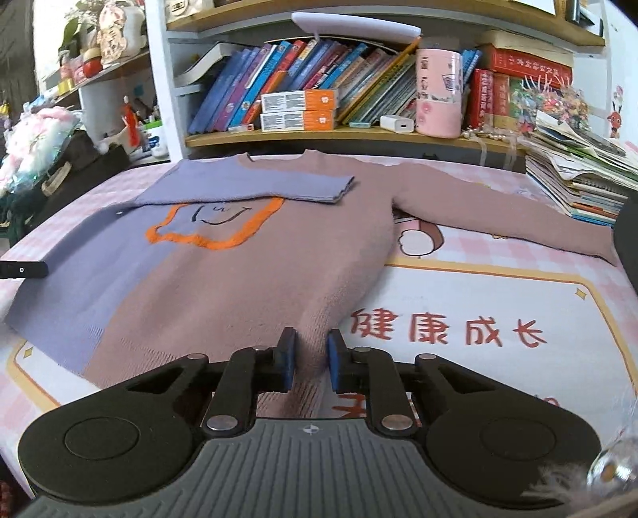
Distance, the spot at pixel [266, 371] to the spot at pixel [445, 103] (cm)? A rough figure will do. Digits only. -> 51
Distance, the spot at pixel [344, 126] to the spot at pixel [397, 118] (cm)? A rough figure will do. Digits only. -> 11
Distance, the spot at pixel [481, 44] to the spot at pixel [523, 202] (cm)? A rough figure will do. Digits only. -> 42
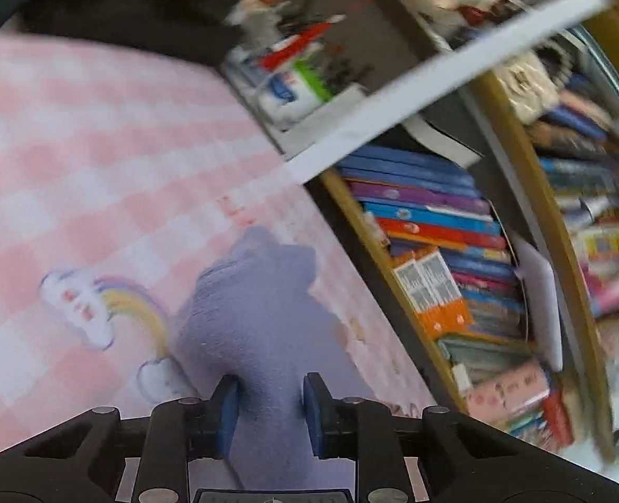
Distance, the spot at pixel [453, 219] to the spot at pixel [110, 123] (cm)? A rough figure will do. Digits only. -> 54
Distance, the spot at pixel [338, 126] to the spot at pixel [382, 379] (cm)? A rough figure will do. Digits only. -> 34
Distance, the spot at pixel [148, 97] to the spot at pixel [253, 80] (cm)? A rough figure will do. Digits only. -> 33
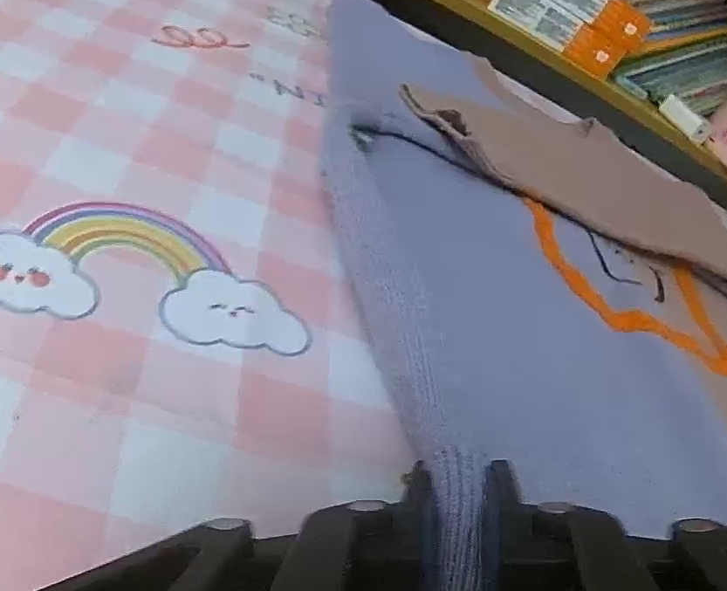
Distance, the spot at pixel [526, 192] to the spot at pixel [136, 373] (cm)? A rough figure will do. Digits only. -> 22
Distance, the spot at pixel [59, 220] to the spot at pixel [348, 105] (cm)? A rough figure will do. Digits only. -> 17
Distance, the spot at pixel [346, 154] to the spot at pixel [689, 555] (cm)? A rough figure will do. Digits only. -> 22
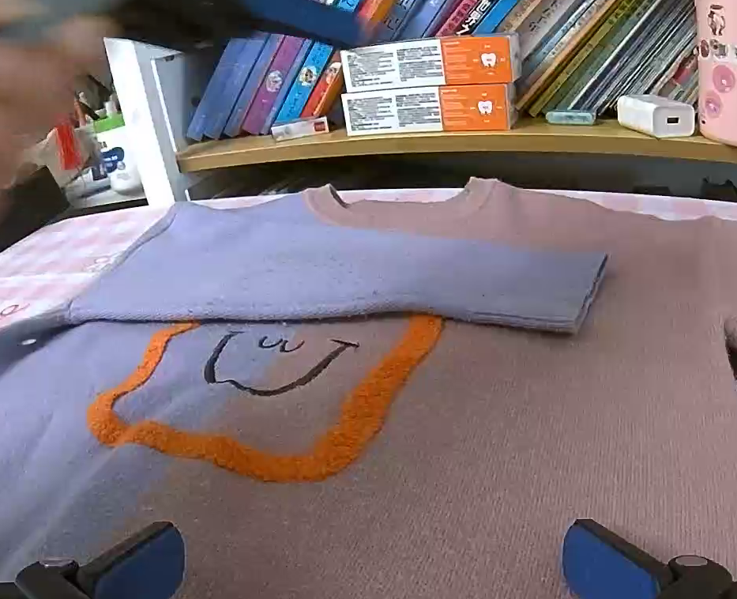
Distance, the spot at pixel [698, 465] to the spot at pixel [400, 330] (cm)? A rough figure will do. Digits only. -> 14
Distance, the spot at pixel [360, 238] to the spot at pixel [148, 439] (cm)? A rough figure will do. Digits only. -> 19
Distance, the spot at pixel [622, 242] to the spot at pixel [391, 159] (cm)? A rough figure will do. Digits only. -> 28
